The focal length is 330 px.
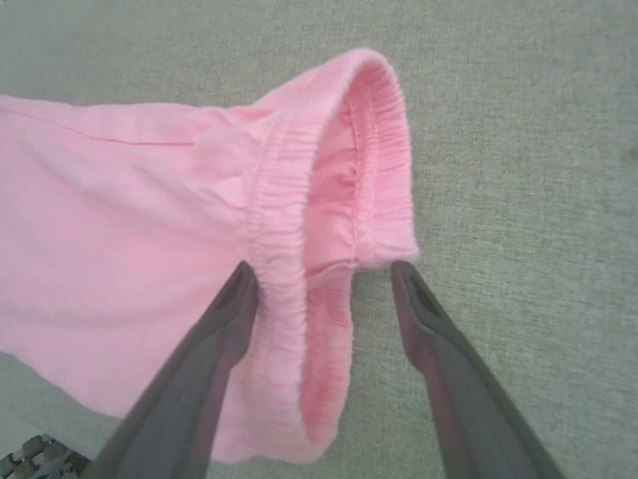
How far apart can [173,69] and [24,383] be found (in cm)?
21.1

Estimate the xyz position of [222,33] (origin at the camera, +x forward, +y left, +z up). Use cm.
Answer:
(19.2, 5.8, 12.3)

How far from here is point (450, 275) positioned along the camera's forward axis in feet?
0.422

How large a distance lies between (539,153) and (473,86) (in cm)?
4.2

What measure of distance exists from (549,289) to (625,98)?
0.273ft

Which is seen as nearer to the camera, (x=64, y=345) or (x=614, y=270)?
(x=614, y=270)

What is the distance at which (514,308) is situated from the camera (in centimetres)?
12.0

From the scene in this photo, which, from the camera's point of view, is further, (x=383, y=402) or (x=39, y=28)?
(x=39, y=28)

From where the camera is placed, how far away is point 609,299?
0.112 meters

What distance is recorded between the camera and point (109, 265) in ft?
0.516

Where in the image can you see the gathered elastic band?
(279, 213)

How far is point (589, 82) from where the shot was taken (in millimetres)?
132

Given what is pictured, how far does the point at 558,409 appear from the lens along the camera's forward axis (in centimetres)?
11.0

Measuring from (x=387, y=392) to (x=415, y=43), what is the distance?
6.28 inches

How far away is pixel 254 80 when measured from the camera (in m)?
0.175

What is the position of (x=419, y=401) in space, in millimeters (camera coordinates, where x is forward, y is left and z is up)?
(123, -37, -61)

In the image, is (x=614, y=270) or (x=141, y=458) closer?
(x=141, y=458)

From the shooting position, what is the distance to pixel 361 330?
0.135 metres
